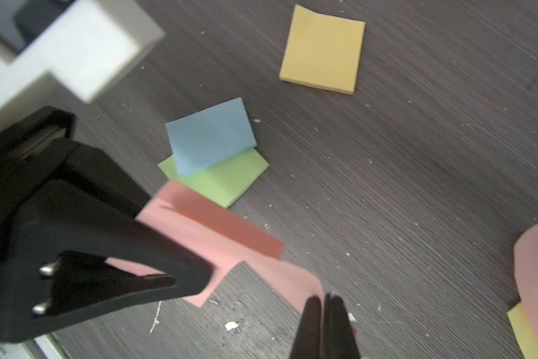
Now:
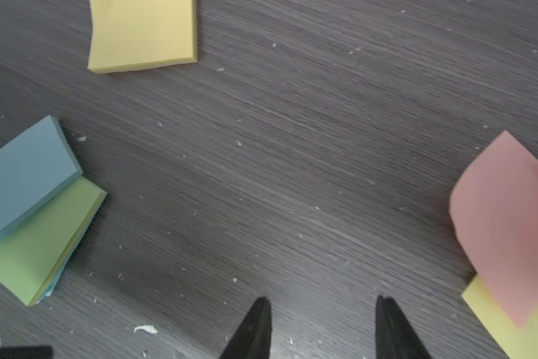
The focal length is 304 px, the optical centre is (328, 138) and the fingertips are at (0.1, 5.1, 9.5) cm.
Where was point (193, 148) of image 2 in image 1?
[337, 154]
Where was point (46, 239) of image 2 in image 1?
[220, 184]
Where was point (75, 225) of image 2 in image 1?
[243, 181]
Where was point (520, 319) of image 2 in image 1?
out of view
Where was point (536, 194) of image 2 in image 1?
out of view
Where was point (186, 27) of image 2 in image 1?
[352, 69]
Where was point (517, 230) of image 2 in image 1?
out of view
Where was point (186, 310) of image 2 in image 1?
[308, 264]
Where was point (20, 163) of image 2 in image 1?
[215, 125]
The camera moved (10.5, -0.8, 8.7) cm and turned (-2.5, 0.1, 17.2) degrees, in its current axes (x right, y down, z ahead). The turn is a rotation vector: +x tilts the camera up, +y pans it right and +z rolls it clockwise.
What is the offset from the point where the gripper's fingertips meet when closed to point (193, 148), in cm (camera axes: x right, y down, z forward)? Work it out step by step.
Match in image 1: (337, 154)
Lens distortion: small
Corrected for the turn = (337, 154) rotated by (2.5, -0.1, -17.2) degrees = (339, 138)
Disparity in x = 339 − 193 = 146 px
Pixels from centre = 339 − 328 = 11 px
Depth = (focal length × move right − pixels from centre × move ahead) / disparity = (304 × 10.5 − 11 × 8.7) / 146 = (3192 − 95.7) / 146 = 3096.3 / 146 = 21.2 cm
Right of the camera = (x − centre x) × depth / focal length = (193 − 328) × 21.2 / 304 = -9.4 cm
Down from the camera = (y − centre y) × depth / focal length = (148 − 138) × 21.2 / 304 = 0.7 cm
Offset = (right, down, depth) − fingertips = (-9.4, 0.7, 21.2) − (0.1, 5.1, 9.5) = (-9.5, -4.4, 11.7) cm
Between the fingers? no
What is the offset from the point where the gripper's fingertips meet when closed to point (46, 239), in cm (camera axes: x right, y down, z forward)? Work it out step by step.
Match in image 1: (220, 184)
Lens distortion: small
Corrected for the turn = (220, 184) rotated by (2.5, -0.1, -17.2) degrees = (237, 200)
Disparity in x = 237 − 46 = 191 px
Pixels from centre = 237 − 328 = -91 px
Depth = (focal length × move right − pixels from centre × move ahead) / disparity = (304 × 10.5 − (-91) × 8.7) / 191 = (3192 − (-791.7)) / 191 = 3983.7 / 191 = 20.9 cm
Right of the camera ≈ -19.4 cm
Down from the camera ≈ 6.4 cm
Offset = (right, down, depth) − fingertips = (-19.4, 6.4, 20.9) − (0.1, 5.1, 9.5) = (-19.5, 1.3, 11.4) cm
Between the fingers? no
